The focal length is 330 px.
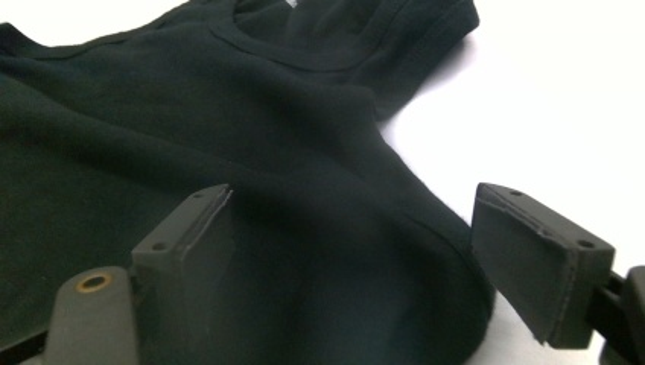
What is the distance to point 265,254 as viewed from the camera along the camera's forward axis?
11.0 centimetres

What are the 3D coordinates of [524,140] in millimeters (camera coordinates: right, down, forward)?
(94, -20, 152)

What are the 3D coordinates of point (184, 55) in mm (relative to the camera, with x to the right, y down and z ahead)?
(-89, -83, 214)

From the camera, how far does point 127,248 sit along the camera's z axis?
11.7cm

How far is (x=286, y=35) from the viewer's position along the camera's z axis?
8.50 inches

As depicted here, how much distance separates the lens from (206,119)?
178 mm

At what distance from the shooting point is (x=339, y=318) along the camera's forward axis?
0.308 ft

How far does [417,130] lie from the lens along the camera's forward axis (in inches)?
6.40

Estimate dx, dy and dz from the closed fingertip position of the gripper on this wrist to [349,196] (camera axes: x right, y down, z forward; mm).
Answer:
(1, -3, 7)

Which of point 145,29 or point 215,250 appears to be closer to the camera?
point 215,250

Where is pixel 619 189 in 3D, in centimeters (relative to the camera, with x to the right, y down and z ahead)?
(12.1, 0.2, 13.3)

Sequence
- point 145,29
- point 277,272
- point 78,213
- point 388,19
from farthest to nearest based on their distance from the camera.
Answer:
point 145,29 > point 388,19 > point 78,213 > point 277,272

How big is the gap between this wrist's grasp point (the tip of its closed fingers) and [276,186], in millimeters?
32

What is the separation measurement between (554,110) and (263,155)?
0.469 feet

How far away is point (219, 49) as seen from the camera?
211mm

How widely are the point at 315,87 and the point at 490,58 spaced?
0.103m

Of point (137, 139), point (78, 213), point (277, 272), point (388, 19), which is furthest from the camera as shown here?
point (388, 19)

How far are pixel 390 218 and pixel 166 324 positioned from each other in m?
0.071

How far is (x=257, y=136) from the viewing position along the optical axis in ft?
0.539

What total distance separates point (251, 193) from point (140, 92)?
0.407 ft

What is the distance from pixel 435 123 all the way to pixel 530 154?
44mm

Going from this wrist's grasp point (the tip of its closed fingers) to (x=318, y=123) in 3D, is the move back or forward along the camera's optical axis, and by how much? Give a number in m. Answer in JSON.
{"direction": "forward", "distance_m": 0.043}

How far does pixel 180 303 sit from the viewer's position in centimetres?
6.4

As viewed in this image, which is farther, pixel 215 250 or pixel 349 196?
pixel 349 196

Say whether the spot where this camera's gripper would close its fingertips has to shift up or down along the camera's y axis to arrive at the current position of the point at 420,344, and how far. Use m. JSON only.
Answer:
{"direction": "down", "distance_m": 0.036}

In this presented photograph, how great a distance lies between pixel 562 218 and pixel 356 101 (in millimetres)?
108
